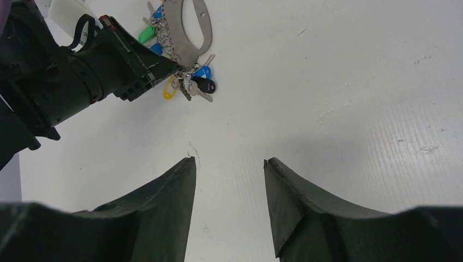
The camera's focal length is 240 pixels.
(1) If the screen darkens row by row starting at the bottom, which of the keys at (193, 84) or the faint scuff at (191, 150) goes dark first?
Solution: The faint scuff
(2) Which has less clearance from the photo's top edge, the keys at (193, 84) or the faint scuff at (191, 150)?
Solution: The keys
